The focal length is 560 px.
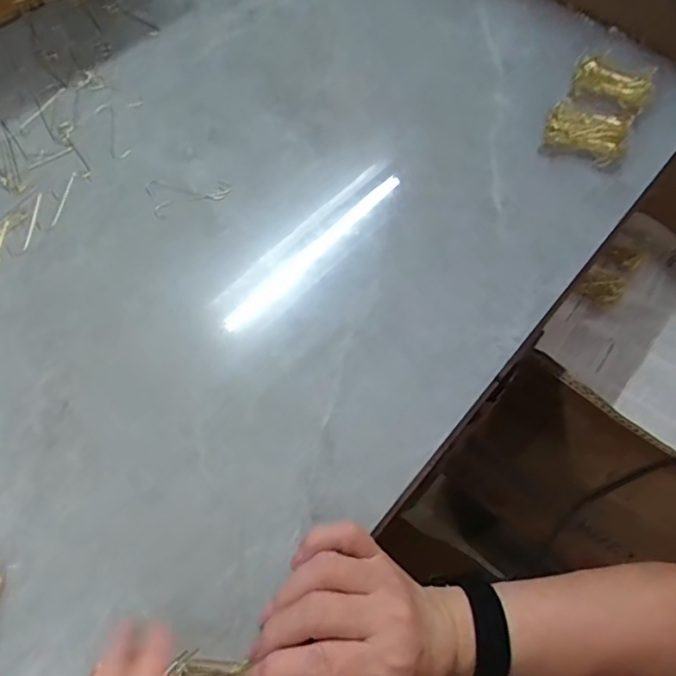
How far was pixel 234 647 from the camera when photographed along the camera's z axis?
1.020 feet

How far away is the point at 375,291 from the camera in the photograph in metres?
0.421

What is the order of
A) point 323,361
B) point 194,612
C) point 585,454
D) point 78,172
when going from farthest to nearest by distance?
point 585,454 → point 78,172 → point 323,361 → point 194,612

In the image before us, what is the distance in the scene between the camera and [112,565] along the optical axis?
322mm

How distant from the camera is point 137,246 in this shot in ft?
1.421

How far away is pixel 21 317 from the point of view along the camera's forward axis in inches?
15.56

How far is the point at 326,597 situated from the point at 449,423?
0.459 ft

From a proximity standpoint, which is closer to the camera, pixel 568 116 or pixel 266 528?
pixel 266 528

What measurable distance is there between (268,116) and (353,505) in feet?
1.139

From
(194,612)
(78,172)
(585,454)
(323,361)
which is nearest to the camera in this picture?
(194,612)

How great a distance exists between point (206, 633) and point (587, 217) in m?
0.413

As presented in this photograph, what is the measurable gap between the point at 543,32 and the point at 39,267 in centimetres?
54.3

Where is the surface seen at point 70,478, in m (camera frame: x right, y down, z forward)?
(-0.164, 0.086, 0.343)

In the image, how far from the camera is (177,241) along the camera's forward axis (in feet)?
1.443

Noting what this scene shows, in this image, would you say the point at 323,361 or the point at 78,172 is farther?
the point at 78,172

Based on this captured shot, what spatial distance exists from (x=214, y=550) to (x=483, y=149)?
39.4 cm

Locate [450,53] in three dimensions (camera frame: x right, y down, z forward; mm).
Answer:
(119, -302, 596)

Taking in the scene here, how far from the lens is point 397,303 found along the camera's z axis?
1.369ft

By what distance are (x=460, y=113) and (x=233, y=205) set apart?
0.237 m

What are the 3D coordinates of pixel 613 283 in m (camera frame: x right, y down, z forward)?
(0.335, -0.067, 0.684)

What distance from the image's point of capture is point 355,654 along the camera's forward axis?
27.8cm

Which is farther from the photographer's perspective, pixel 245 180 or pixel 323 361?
pixel 245 180

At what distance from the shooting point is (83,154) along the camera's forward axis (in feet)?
1.548
